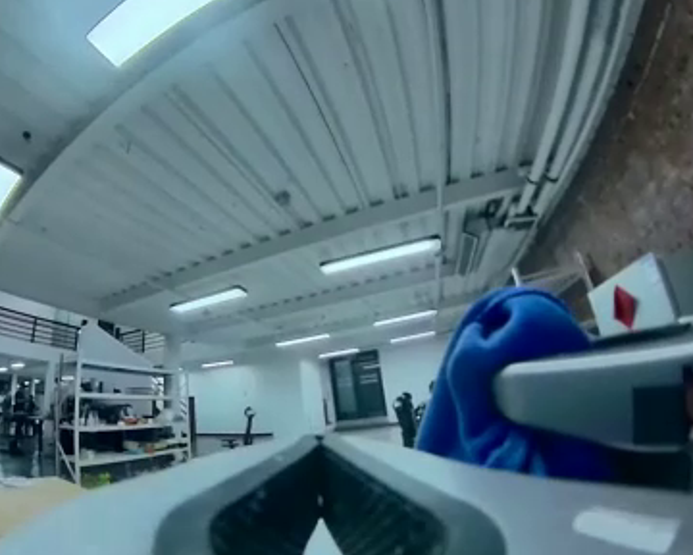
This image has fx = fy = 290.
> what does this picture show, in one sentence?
A wide-angle view from a gripper in a workshop-like room, with a blue cloth on the right and storage shelves on the left.
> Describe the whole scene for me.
The view looks up across a large indoor space with a white ribbed ceiling and bright rectangular lights. A bunched-up blue cloth hangs by a grey gripper-like part on the right, near a white box-like object with a red diamond on it. White shelving full of assorted items stands on the left, and there's a dark-framed window or door in the far wall.
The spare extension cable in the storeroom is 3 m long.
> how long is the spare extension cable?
It is 3 m long.
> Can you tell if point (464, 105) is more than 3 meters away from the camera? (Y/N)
N
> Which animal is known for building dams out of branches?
Beavers build dams out of branches.
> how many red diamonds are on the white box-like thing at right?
There is one red diamond visible.
